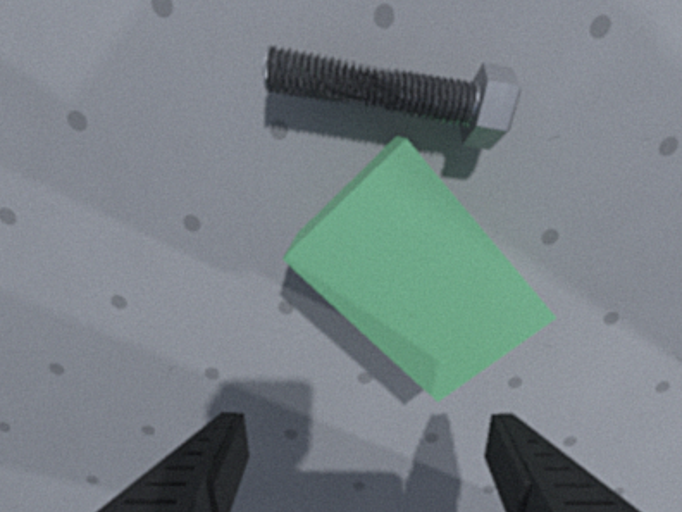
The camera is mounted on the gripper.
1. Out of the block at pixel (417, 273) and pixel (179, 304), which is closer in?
the block at pixel (417, 273)
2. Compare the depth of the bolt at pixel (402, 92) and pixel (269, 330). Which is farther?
pixel (269, 330)
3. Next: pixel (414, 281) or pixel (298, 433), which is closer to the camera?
pixel (414, 281)
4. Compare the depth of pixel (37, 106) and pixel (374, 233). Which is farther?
pixel (37, 106)
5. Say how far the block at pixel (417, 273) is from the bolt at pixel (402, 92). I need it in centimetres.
4.9 cm
